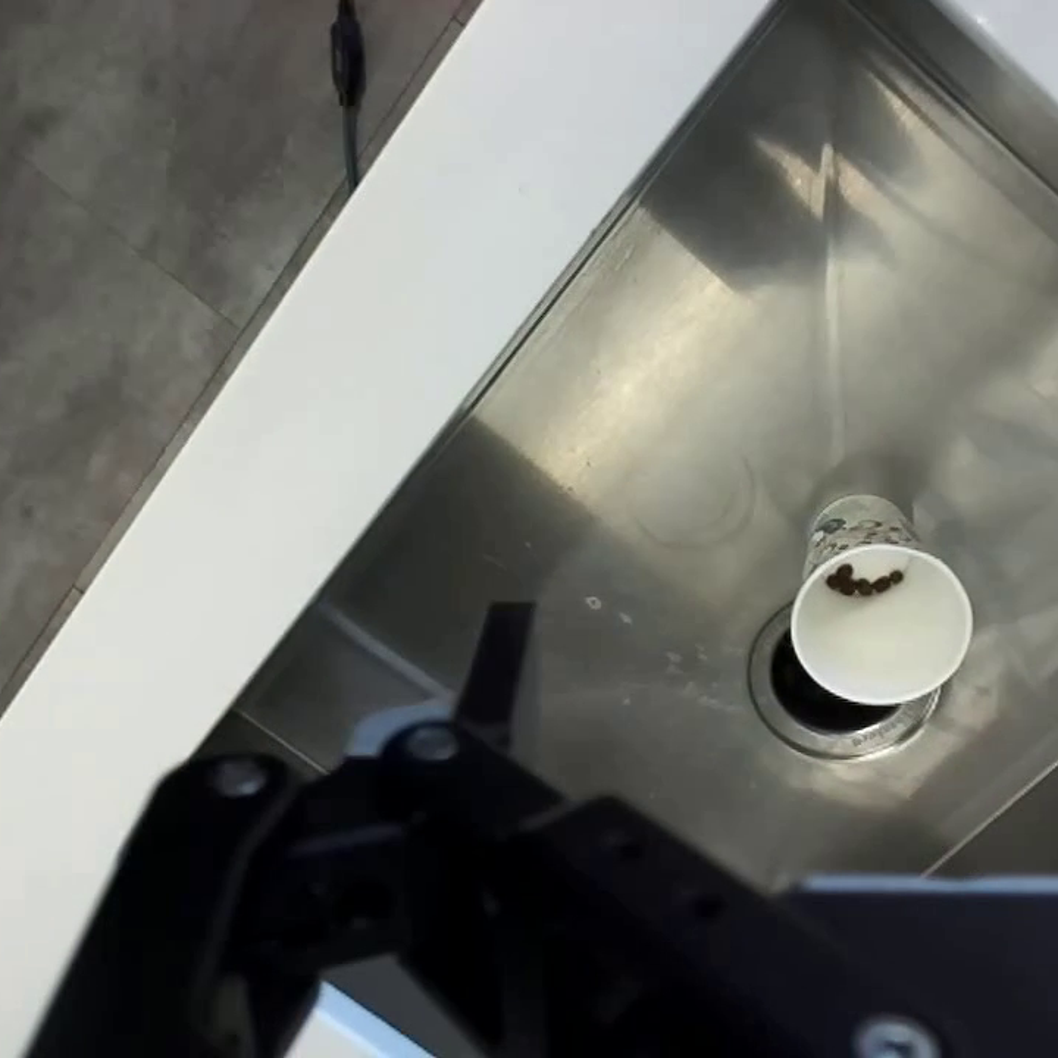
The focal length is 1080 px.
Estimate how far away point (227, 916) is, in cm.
8.9
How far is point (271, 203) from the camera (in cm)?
146.9
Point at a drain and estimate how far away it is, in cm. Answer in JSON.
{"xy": [838, 729], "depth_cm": 69.6}
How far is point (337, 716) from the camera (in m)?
0.732
